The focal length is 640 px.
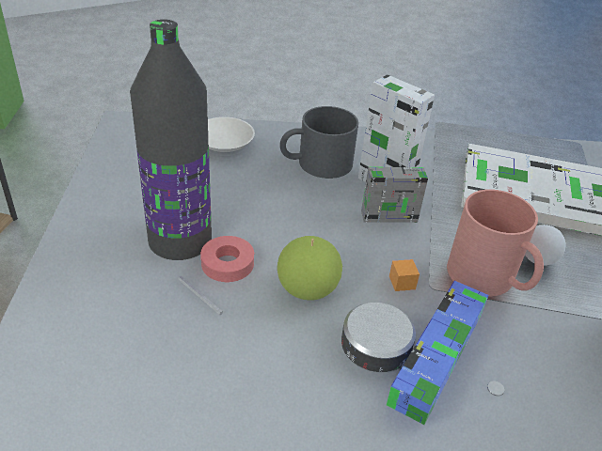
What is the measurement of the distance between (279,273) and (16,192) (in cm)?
147.2

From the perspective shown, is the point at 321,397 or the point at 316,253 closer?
the point at 321,397

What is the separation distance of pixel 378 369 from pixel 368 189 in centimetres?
28.5

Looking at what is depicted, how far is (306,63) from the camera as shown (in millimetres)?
2789

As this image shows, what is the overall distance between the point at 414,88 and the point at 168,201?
15.19 inches

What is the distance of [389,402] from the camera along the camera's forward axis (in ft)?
2.288

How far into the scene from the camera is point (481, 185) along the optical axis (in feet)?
3.285

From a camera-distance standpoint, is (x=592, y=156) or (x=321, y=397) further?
(x=592, y=156)

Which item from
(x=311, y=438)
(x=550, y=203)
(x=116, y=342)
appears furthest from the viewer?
(x=550, y=203)

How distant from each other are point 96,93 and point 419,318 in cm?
201.8

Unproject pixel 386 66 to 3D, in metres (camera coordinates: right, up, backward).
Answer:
(0.377, 0.707, -2.819)

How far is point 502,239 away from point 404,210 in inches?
7.40

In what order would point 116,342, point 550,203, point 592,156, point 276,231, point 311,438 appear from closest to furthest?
point 311,438, point 116,342, point 276,231, point 550,203, point 592,156

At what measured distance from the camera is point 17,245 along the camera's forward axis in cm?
179.5

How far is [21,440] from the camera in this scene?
0.644 metres

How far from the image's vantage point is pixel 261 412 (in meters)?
0.687

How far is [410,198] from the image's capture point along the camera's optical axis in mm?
922

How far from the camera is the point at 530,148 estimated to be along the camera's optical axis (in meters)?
1.131

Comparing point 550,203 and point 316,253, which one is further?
point 550,203

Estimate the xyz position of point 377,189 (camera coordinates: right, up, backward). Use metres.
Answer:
(0.109, 0.052, -0.906)

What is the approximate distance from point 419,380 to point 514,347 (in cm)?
16.3

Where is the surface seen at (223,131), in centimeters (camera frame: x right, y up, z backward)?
(-13.5, 16.4, -110.3)

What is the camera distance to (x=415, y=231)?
3.074 ft
